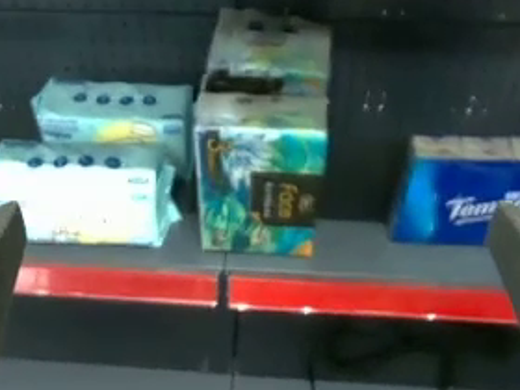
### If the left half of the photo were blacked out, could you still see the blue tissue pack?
yes

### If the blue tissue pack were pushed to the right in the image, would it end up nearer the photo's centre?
no

